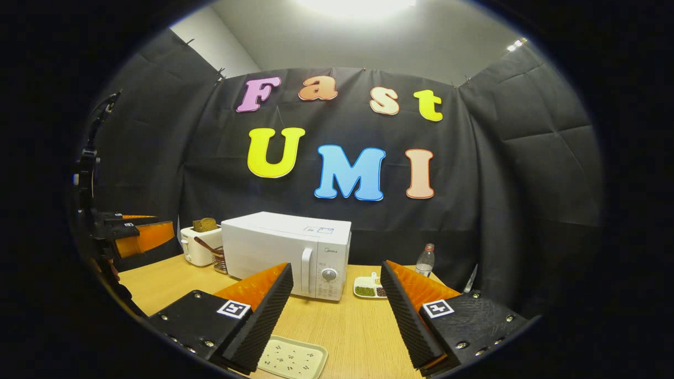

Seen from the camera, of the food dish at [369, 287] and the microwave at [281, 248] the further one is the food dish.
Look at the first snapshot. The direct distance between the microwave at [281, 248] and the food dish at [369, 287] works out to 35.0 centimeters.
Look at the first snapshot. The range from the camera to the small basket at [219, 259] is 49.6 centimeters.
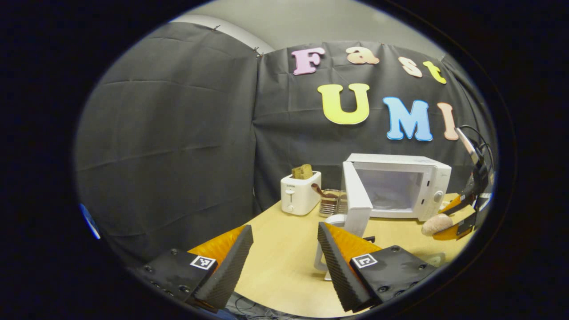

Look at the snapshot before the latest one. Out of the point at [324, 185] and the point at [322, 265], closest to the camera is the point at [322, 265].
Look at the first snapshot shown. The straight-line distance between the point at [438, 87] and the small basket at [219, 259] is 162.0 centimeters.
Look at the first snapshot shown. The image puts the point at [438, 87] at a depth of 88.8 centimeters.
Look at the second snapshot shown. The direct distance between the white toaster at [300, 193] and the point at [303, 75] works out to 93.4 centimeters.
